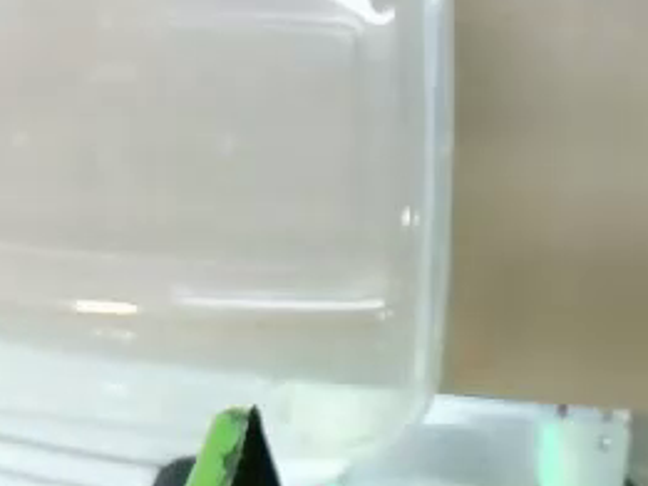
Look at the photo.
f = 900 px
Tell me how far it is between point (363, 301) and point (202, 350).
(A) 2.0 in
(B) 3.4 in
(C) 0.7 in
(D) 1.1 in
B

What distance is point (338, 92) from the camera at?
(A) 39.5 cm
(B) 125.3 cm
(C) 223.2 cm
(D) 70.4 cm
A

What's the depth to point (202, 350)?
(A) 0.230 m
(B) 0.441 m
B

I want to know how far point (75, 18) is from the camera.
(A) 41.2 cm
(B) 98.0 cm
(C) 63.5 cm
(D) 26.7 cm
A

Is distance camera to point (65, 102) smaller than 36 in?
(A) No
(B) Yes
B

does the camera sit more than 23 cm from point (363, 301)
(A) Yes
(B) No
A

